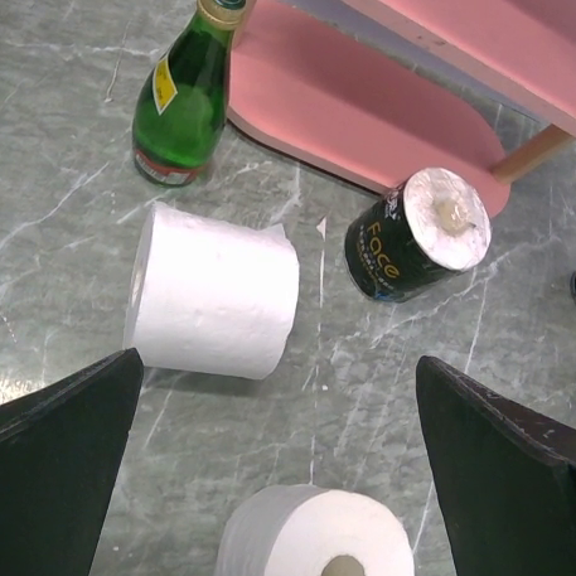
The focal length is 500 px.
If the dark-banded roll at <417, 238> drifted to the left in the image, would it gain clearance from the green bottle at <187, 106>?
no
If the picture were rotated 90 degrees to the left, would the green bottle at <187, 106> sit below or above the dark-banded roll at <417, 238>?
below
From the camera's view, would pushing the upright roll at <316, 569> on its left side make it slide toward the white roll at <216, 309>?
no
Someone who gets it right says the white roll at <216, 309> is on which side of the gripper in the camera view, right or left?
left
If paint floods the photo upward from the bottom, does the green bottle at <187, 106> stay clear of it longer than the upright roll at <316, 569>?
yes
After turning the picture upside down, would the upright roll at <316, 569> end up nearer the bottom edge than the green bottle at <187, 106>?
no
